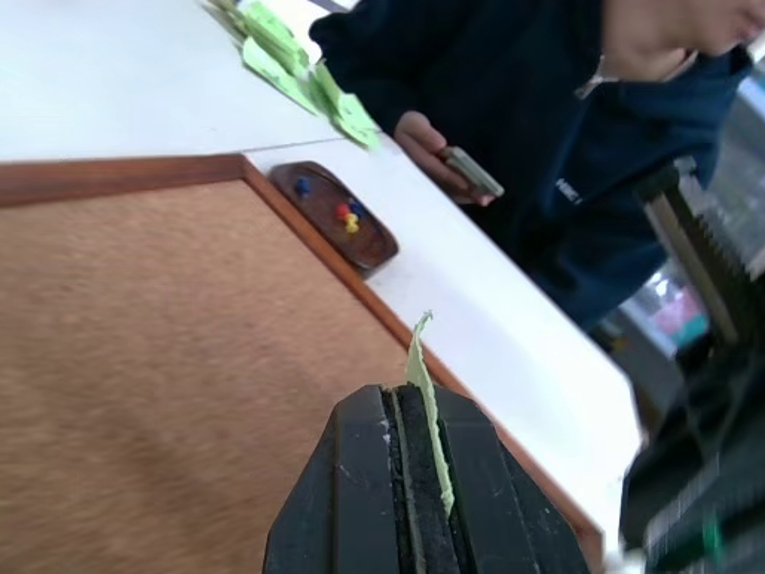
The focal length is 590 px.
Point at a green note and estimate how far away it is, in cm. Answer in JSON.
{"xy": [257, 58], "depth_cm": 52.2}
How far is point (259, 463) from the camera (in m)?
0.190
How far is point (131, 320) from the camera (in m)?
0.194
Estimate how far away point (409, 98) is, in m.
0.774
